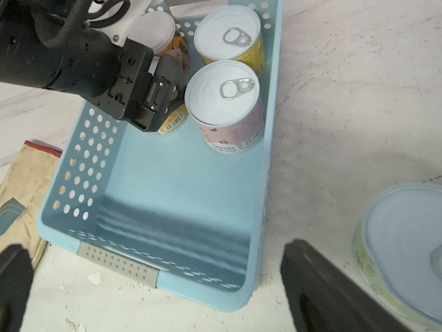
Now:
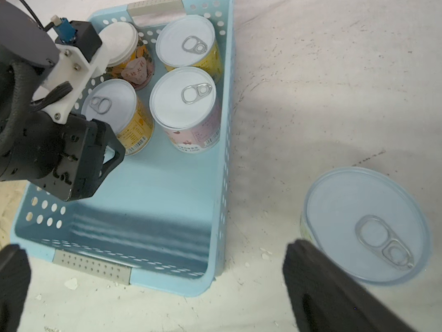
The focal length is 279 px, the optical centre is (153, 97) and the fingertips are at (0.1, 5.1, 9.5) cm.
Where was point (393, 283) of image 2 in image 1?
out of view
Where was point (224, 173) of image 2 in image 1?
[266, 178]
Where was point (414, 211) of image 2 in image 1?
out of view
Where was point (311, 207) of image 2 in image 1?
[373, 226]
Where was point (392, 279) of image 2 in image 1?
out of view
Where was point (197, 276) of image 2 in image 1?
[231, 289]
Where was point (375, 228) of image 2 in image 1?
out of view
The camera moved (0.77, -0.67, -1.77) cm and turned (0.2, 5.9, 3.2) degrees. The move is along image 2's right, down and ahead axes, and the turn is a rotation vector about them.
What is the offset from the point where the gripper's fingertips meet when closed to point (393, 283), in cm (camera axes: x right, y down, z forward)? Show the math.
Same point in image 1: out of view, so can't triangulate
Depth by eye ≈ 18.1 cm
Right of the camera ≈ 15.6 cm
Down from the camera ≈ 11.3 cm
From the fingertips = (right, down, depth) - fingertips = (15.6, 11.3, 18.1) - (0.1, 5.1, 9.5) = (15.5, 6.2, 8.6) cm
Between the fingers? no
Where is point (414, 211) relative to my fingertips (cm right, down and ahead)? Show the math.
Same point in image 1: out of view, so can't triangulate
Depth by eye ≈ 19.3 cm
Right of the camera ≈ 18.1 cm
Down from the camera ≈ 7.3 cm
From the fingertips = (right, down, depth) - fingertips = (18.1, 7.3, 19.3) - (0.1, 5.1, 9.5) = (18.0, 2.2, 9.8) cm
Between the fingers? no
